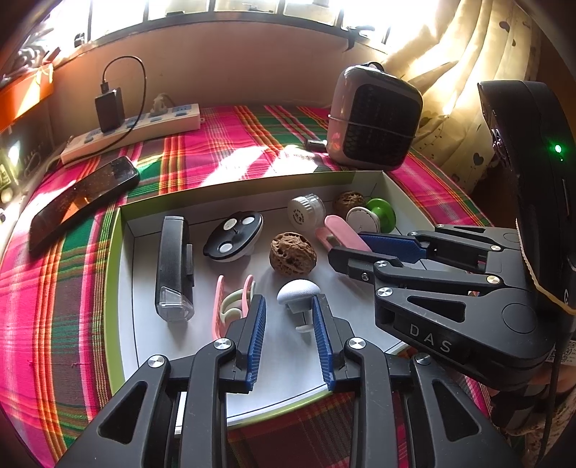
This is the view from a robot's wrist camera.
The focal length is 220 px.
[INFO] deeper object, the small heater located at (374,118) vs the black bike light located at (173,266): the small heater
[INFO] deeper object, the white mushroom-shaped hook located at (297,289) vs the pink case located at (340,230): the pink case
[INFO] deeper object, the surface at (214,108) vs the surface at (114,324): the surface at (214,108)
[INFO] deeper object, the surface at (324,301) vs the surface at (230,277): the surface at (230,277)
